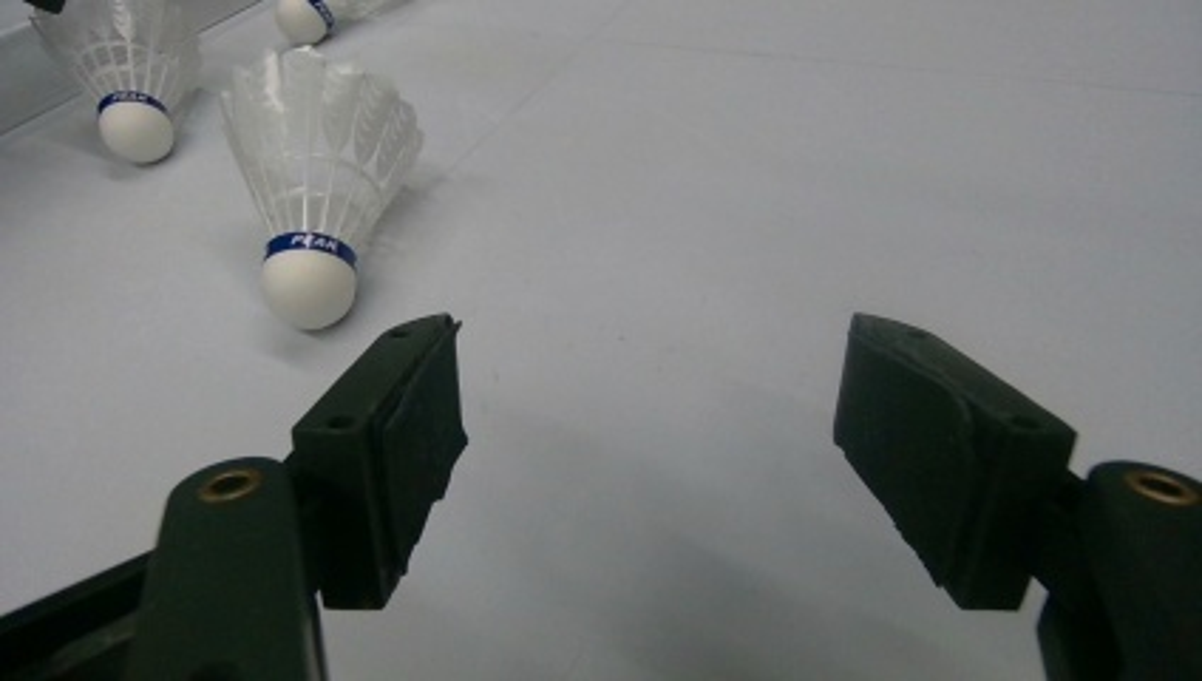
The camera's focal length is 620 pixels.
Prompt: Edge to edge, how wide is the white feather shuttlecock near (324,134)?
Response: 5.1cm

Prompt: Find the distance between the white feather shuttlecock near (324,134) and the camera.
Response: 18.2cm

